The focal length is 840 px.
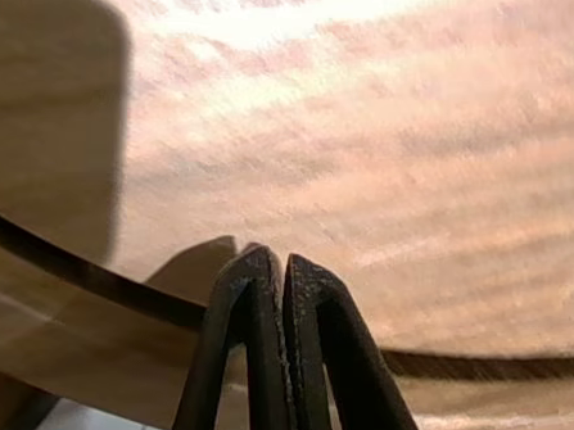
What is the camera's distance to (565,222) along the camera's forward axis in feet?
0.50

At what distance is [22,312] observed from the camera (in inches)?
5.04

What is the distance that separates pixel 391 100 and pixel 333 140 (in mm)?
11

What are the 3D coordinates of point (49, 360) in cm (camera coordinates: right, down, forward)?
(-3.8, 2.3, 13.0)

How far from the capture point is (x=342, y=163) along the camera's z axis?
14.3cm

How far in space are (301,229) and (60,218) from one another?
4.0 cm

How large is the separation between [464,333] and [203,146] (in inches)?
2.24

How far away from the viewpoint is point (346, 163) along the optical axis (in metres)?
0.14

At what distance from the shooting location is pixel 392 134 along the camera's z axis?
14.4 cm

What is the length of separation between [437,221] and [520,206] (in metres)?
0.01

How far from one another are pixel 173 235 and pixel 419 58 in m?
0.05

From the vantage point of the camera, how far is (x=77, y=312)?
131 mm

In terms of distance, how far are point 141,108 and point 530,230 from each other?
71 millimetres

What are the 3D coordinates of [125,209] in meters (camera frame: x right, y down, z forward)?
(-0.026, -0.001, 0.135)

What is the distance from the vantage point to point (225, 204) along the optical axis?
0.14 m

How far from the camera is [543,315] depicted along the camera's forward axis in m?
0.15

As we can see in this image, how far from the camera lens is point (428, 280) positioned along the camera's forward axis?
150 millimetres

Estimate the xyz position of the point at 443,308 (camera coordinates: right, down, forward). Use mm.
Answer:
(27, 17, 151)
